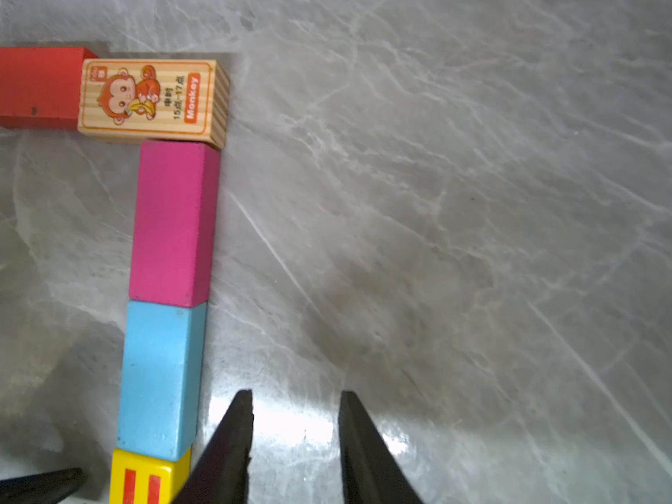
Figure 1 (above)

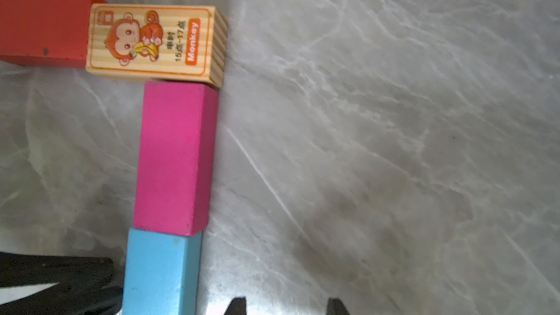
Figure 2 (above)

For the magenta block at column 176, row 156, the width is 3.2cm.
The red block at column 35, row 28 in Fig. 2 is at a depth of 12.9cm.
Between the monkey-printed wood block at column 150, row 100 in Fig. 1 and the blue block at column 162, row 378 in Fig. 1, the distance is 10.5cm.
